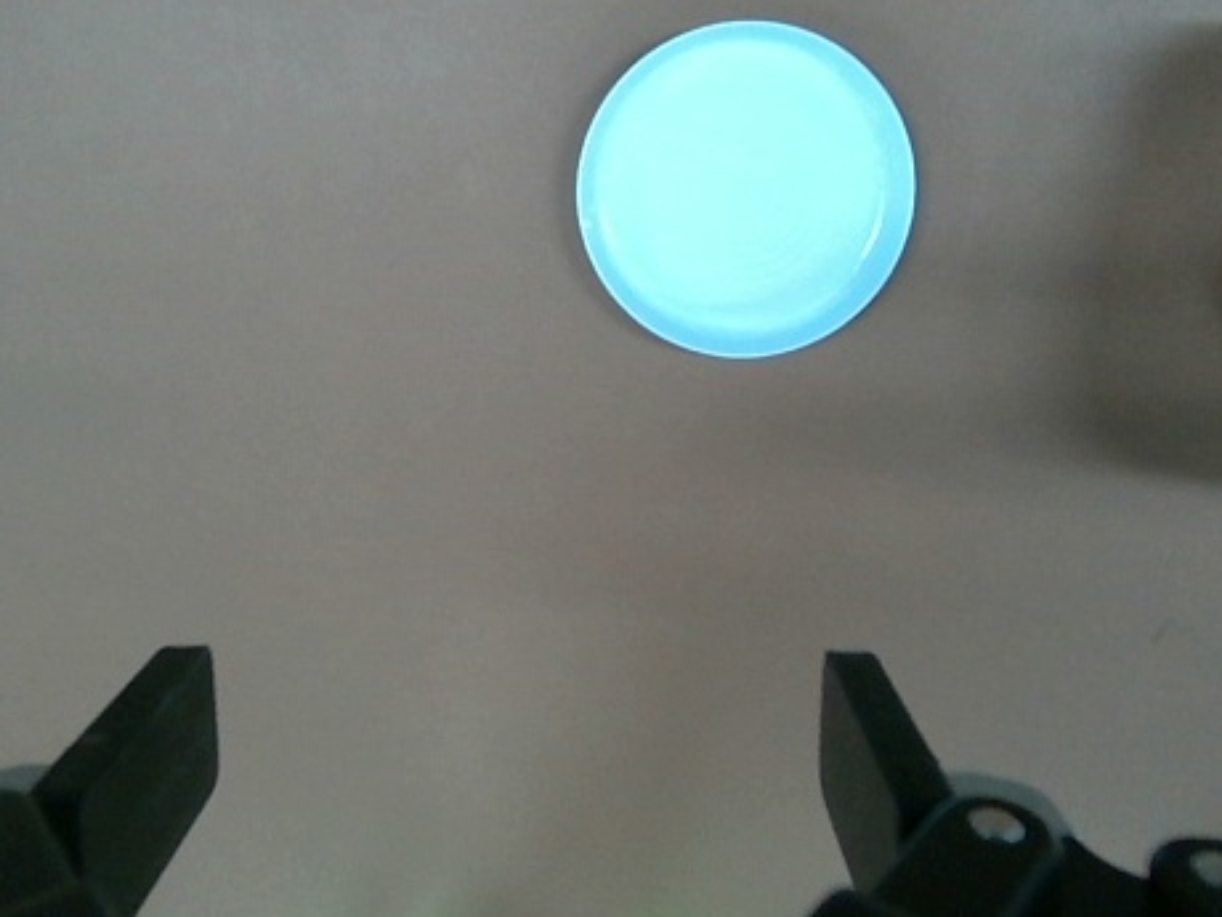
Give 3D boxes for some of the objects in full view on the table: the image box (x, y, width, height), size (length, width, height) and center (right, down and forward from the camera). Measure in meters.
light blue round plate: [576, 21, 340, 338], [0.181, 0.181, 0.015], [0.075, -0.149, 0.569] m

